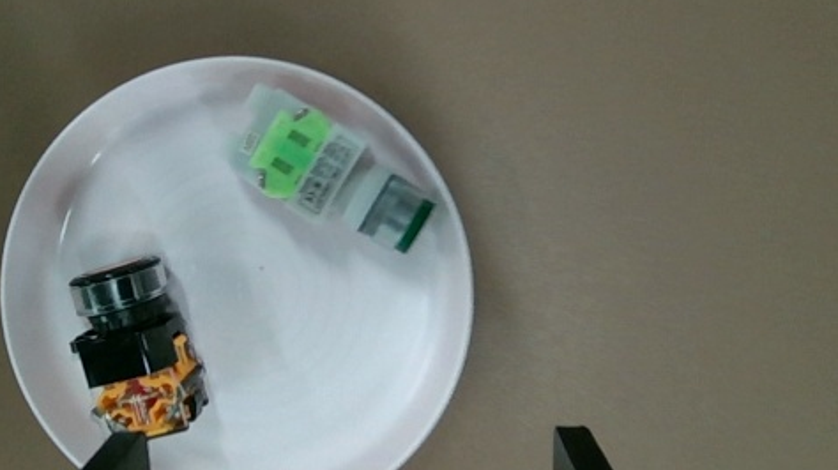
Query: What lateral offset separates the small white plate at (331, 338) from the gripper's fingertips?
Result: left: 15 mm
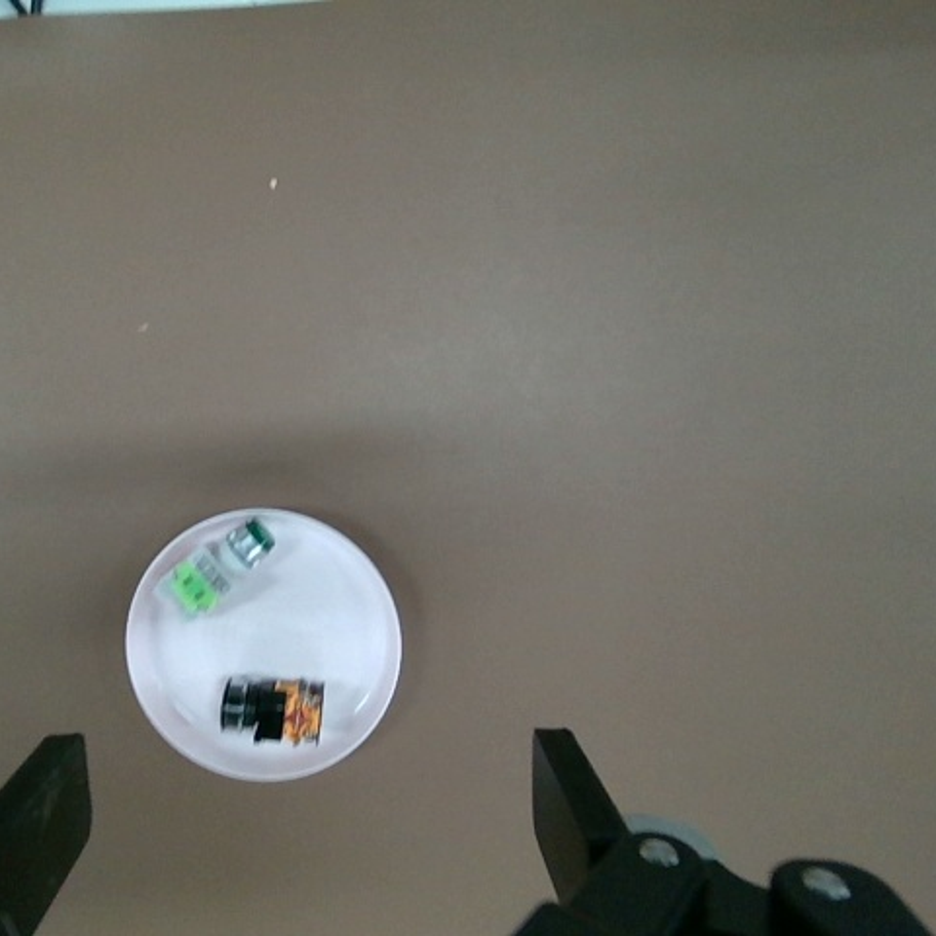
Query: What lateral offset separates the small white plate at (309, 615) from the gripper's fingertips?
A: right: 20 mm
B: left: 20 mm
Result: B
